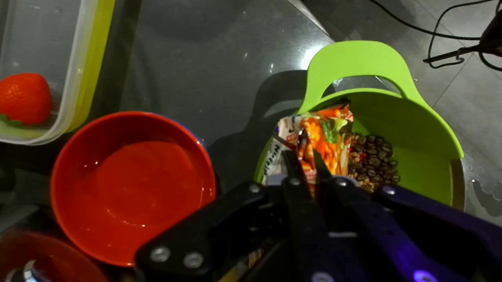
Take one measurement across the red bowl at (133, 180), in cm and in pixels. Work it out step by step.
Actual size ~ 13.5 cm
Opposite edges: (65, 232), (187, 130)
Apparent size = sqrt((187 - 65)**2 + (232 - 130)**2) = 159 px
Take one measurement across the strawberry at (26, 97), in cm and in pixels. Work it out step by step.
Actual size ~ 4.6 cm
Opposite edges: (26, 73), (26, 125)
Apparent size = 125 - 73 = 52 px
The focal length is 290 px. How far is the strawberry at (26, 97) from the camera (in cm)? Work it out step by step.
Depth = focal length * actual size / apparent size = 290 * 4.6 / 52 = 25.7 cm
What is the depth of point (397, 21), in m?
1.242
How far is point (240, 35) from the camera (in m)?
0.302
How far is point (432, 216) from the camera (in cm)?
10.4
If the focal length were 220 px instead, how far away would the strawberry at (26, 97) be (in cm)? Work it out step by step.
Depth = focal length * actual size / apparent size = 220 * 4.6 / 52 = 19.5 cm
